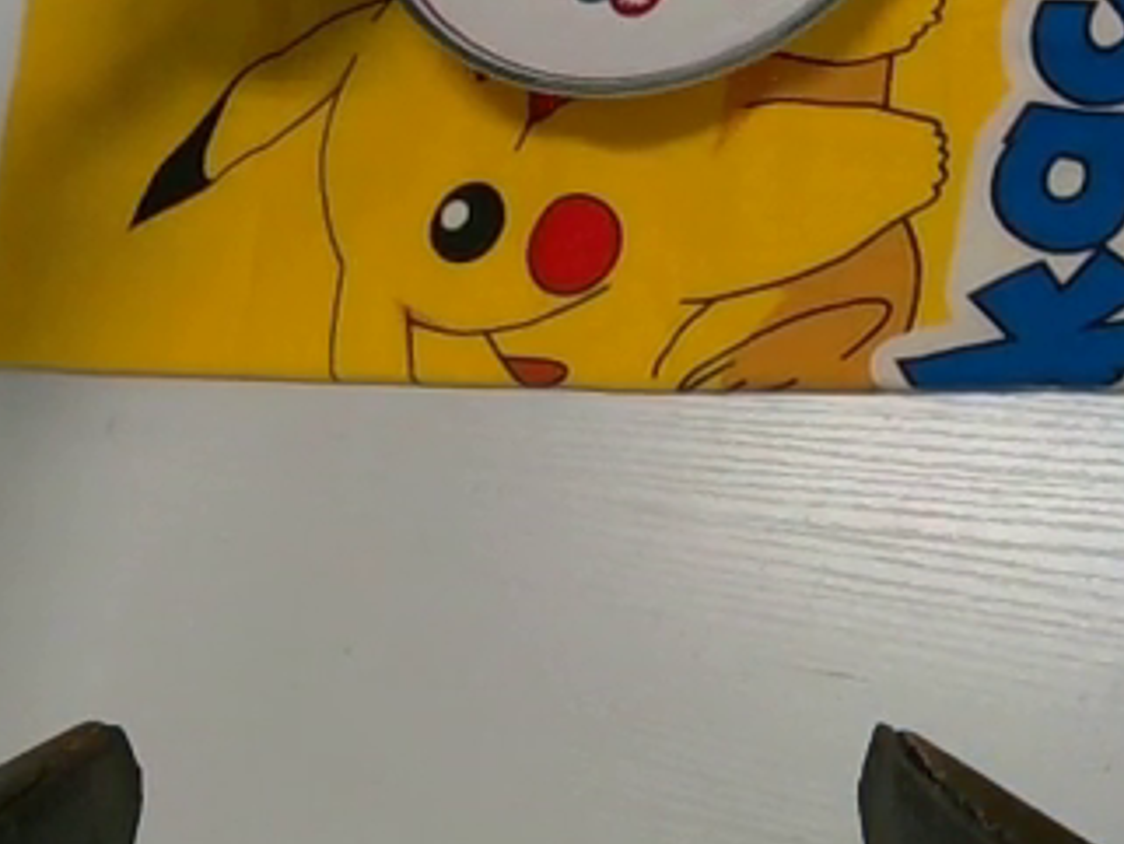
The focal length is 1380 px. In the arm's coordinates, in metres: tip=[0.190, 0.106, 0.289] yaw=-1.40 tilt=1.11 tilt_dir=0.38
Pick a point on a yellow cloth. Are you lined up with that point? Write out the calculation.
Yellow cloth: pixel (908, 201)
Going straight down, the gripper lands at: (901, 819)
Offset right in the picture ≈ 0.011 m
Offset up in the picture ≈ 0.189 m
Picture right, in the arm's axes = (cos(yaw), sin(yaw)) = (cos(-1.40), sin(-1.40)) = (0.170, -0.985)
Picture up, in the arm's axes = (-sin(yaw), cos(yaw)) = (0.985, 0.170)
Move = offset right × picture right + offset up × picture up = 0.011 × (0.170, -0.985) + 0.189 × (0.985, 0.170) = (0.188, 0.021) m
Target = tip + move = (0.190, 0.106) + (0.188, 0.021) = (0.378, 0.127) m
Distance to move = √(0.188² + 0.021²) = 0.189 m
Lined up (within 0.02 m)? 0.189 ≥ 0.02, so no
